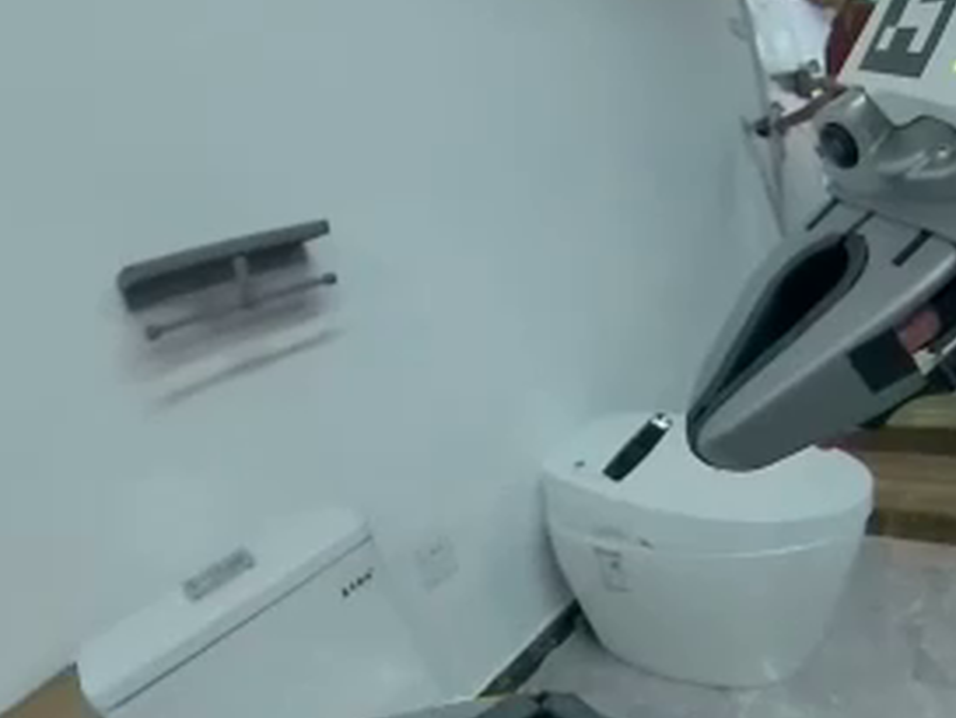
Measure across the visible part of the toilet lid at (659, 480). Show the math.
Real span: about 62.9 cm
Edges: (547, 473), (868, 495)
Span in pixels = sqrt((868 - 547)^2 + (495 - 473)^2) = 322 px
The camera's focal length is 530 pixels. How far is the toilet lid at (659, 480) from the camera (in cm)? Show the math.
Depth = focal length * real span / span in pixels = 530 * 62.9 / 322 = 103.5 cm
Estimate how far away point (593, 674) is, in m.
1.222
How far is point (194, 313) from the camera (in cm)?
67.1
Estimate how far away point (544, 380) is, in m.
1.247
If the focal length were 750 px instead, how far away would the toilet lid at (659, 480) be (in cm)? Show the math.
Depth = focal length * real span / span in pixels = 750 * 62.9 / 322 = 146.5 cm
